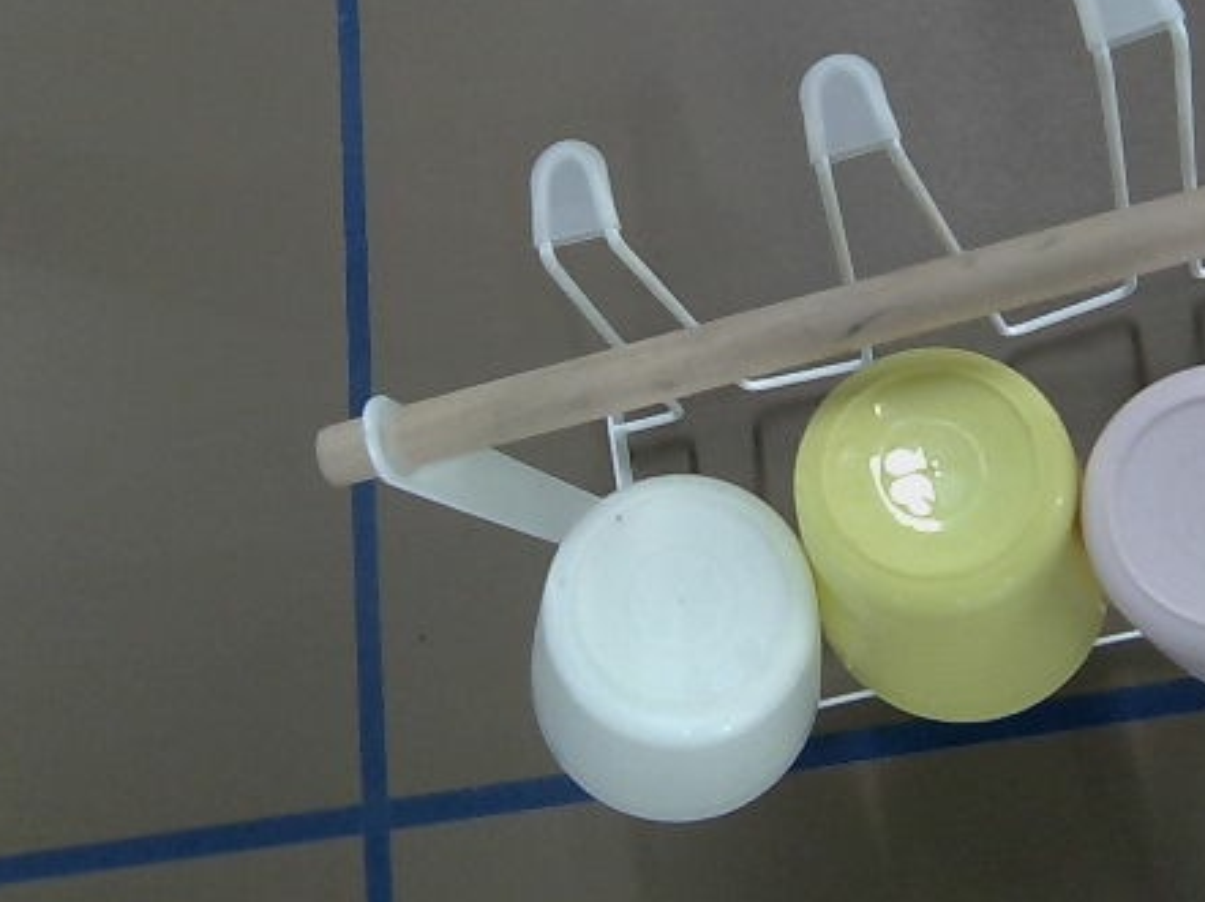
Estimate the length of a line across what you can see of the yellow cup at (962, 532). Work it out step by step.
Real size ≈ 5.2 cm
Edge pixels: (812, 561), (1074, 511)
Size in pixels = √((1074 − 812)² + (561 − 511)²) = 267 px
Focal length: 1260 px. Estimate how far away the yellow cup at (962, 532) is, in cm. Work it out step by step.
Depth = focal length × real size / size in pixels = 1260 × 5.2 / 267 = 24.5 cm
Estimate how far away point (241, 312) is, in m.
0.498
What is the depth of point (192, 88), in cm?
53.6
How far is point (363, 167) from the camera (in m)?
0.503
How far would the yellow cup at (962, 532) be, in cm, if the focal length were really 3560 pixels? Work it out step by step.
Depth = focal length × real size / size in pixels = 3560 × 5.2 / 267 = 69.3 cm
